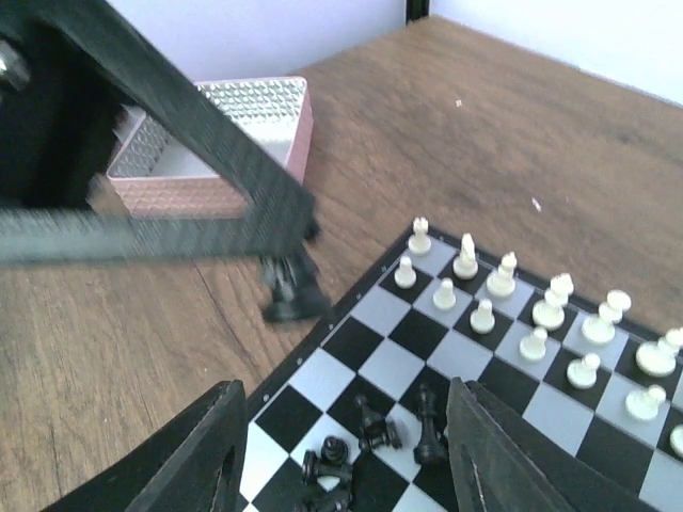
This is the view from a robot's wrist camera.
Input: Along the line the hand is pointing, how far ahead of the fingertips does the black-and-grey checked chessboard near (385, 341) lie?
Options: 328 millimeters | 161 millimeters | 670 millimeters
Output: 161 millimeters
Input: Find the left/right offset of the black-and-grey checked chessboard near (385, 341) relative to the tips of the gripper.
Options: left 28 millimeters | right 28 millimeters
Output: right 28 millimeters
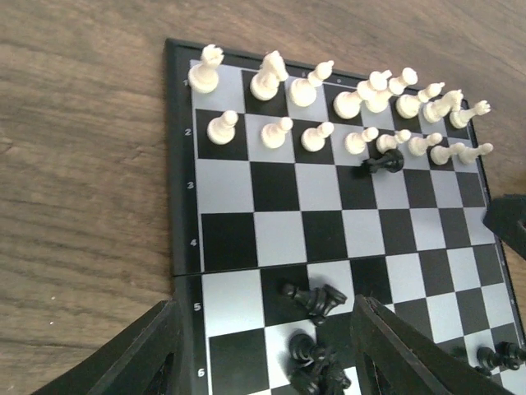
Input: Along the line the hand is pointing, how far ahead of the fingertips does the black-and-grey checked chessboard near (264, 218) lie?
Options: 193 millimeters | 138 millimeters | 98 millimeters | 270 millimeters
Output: 98 millimeters
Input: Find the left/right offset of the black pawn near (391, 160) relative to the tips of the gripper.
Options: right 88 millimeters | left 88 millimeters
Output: right 88 millimeters
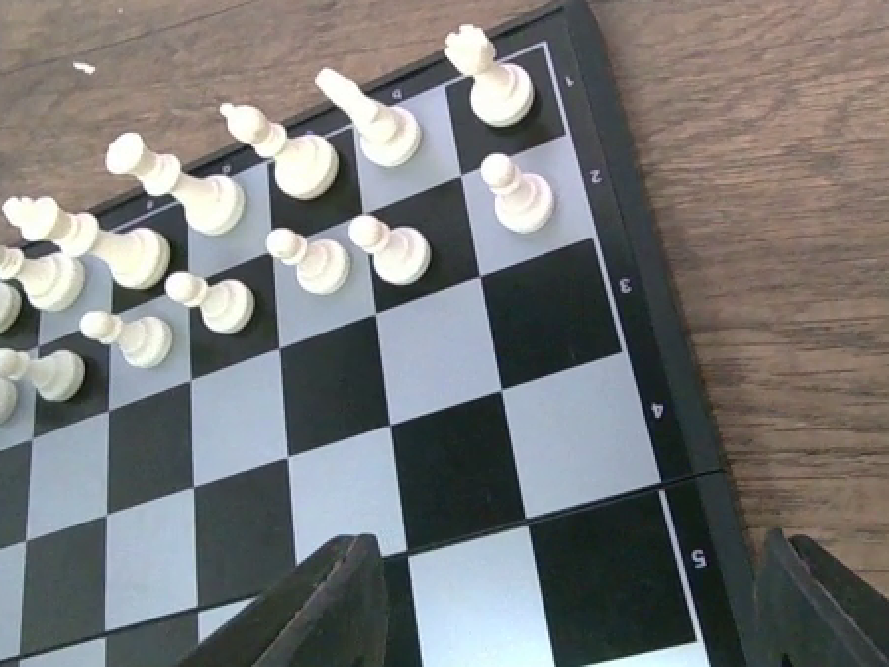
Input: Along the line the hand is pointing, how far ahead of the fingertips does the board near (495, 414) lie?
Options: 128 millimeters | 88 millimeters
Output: 88 millimeters
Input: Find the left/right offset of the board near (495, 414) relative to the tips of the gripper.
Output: Left 18 millimeters
